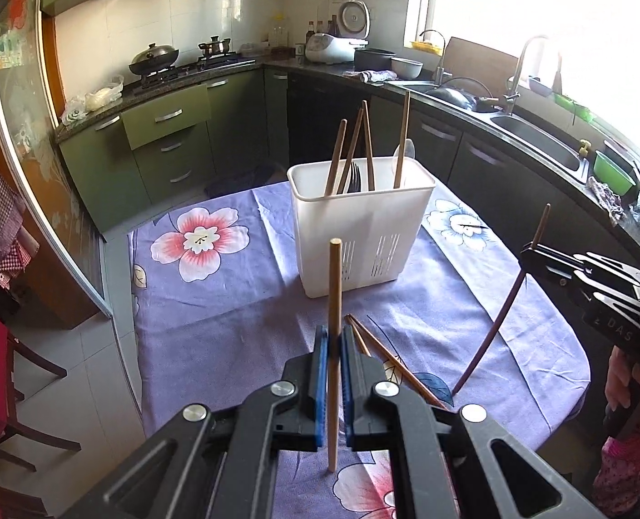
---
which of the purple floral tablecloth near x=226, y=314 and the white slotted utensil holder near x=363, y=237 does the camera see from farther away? Comparing the purple floral tablecloth near x=226, y=314 with the white slotted utensil holder near x=363, y=237, the object at greater depth is the purple floral tablecloth.
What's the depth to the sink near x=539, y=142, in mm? The sink near x=539, y=142 sits 780mm from the camera.
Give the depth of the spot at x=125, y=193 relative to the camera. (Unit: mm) The distance between the lens and the spot at x=125, y=193 is 1337mm.
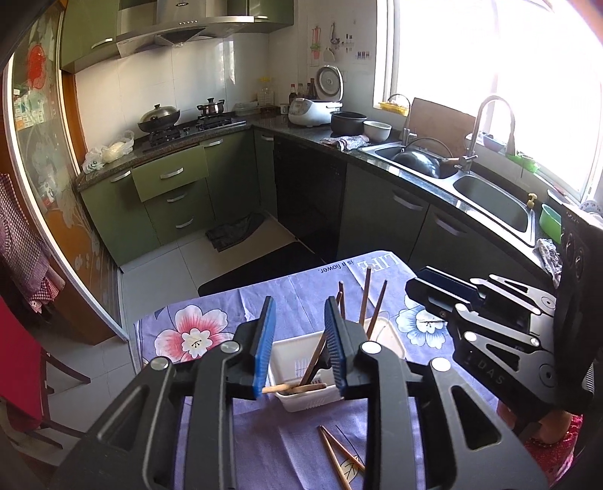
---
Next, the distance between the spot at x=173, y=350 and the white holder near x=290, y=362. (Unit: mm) The actual distance between the spot at x=173, y=350 and the white holder near x=290, y=362 is close to 261mm.
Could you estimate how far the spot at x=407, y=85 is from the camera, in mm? The distance from the camera to the spot at x=407, y=85 is 1065mm.
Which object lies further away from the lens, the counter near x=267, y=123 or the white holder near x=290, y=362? From the camera's viewpoint, the farther of the counter near x=267, y=123 and the white holder near x=290, y=362 is the counter.
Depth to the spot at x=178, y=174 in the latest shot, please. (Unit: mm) The scene depth at the spot at x=178, y=174 in the latest shot is 1228mm.
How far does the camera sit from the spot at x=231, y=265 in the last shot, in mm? Along the camera's viewing axis, the spot at x=231, y=265 in the last shot is 1523mm out.
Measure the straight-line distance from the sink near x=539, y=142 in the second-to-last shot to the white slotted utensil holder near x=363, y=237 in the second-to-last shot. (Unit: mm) The Euclidean distance from the sink near x=539, y=142 in the second-to-last shot to the white slotted utensil holder near x=363, y=237 in the second-to-last shot measures 1063mm.
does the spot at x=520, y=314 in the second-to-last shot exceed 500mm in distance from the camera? nope
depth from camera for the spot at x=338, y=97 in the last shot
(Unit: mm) The spot at x=338, y=97 in the last shot has a depth from the camera of 1236mm.
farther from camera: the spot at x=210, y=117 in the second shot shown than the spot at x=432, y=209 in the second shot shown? yep
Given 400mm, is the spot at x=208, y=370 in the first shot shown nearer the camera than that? yep
